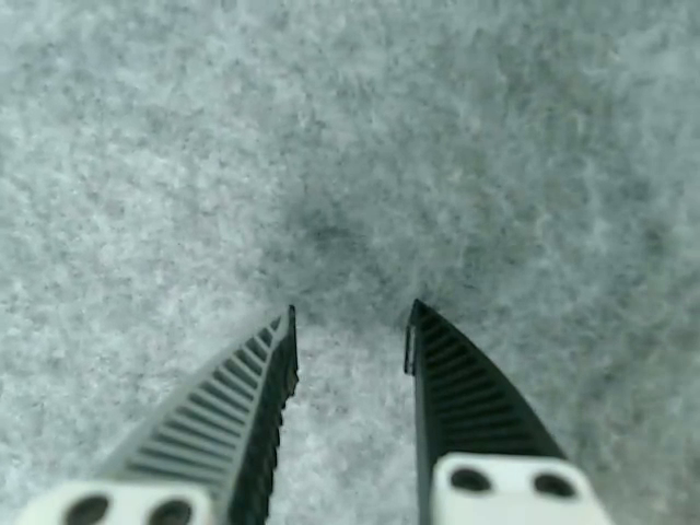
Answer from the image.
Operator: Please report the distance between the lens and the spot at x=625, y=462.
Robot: Roughly 14.0 centimeters.
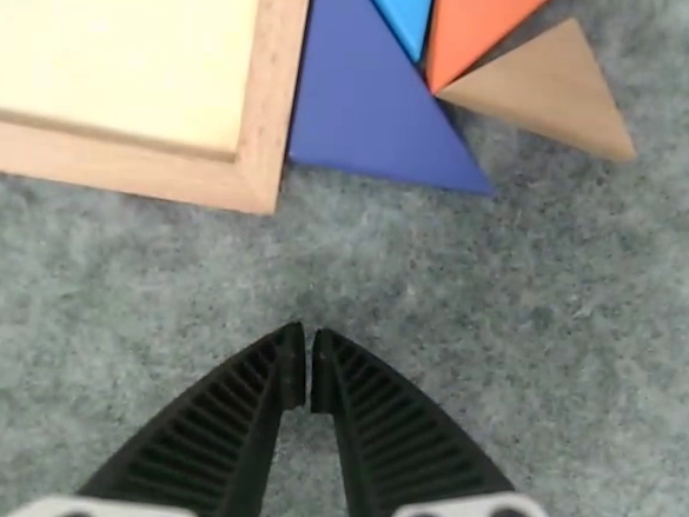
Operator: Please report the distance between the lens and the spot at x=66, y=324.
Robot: Roughly 12.2 centimeters.
